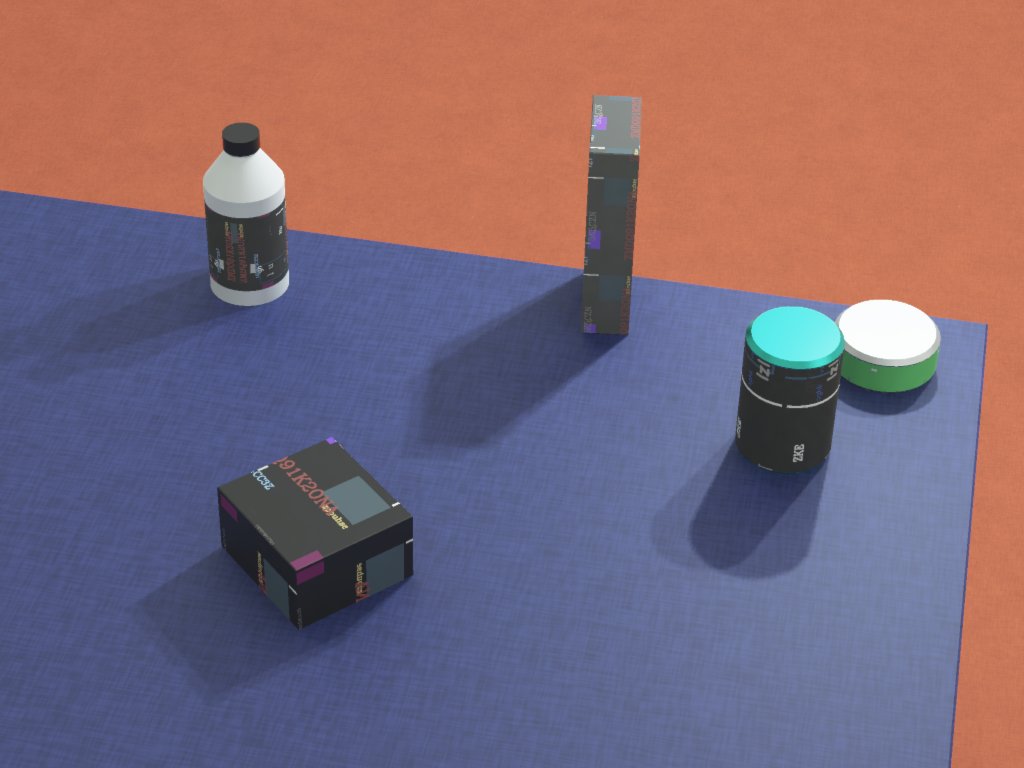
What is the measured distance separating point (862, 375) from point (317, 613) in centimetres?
49.3

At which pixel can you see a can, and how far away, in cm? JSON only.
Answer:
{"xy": [789, 389], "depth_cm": 180.5}

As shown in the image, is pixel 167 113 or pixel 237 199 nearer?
pixel 237 199

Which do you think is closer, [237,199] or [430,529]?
[430,529]

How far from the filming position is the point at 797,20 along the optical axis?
3900 mm

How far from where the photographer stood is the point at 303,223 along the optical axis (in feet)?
11.296

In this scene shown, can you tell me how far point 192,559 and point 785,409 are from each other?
1.481 feet

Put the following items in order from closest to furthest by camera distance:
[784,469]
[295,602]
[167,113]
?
[295,602] → [784,469] → [167,113]

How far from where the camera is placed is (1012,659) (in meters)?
2.804

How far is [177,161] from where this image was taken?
11.670 ft

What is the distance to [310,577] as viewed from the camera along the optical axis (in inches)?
66.86

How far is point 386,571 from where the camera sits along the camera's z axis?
5.727 ft

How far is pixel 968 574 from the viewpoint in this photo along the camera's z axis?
2.912 meters

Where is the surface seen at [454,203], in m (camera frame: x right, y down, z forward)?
(-0.082, -0.258, 3.488)

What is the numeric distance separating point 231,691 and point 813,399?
48.2 centimetres

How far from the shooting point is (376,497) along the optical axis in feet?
5.722

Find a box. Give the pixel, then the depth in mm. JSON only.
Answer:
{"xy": [315, 532], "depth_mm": 1714}

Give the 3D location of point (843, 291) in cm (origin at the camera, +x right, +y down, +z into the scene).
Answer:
(45.4, -12.7, 334.3)

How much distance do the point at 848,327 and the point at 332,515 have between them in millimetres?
473
